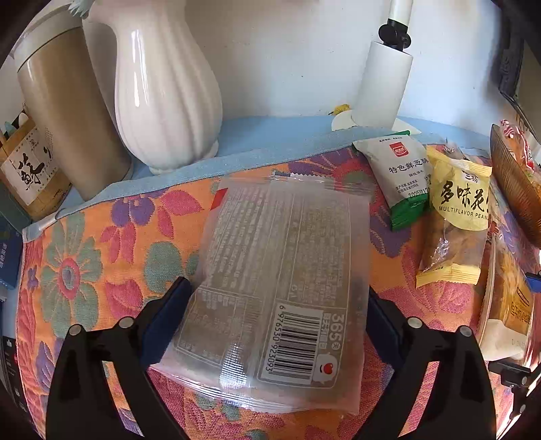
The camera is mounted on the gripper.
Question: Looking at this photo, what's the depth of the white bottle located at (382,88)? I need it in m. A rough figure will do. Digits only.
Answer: 0.15

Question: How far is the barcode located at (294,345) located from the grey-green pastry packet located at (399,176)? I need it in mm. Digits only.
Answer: 122

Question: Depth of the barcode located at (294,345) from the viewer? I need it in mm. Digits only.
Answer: 75

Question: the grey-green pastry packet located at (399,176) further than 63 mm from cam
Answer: yes

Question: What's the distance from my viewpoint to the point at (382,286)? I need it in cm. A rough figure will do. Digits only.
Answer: 11

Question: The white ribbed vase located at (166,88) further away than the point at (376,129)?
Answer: no

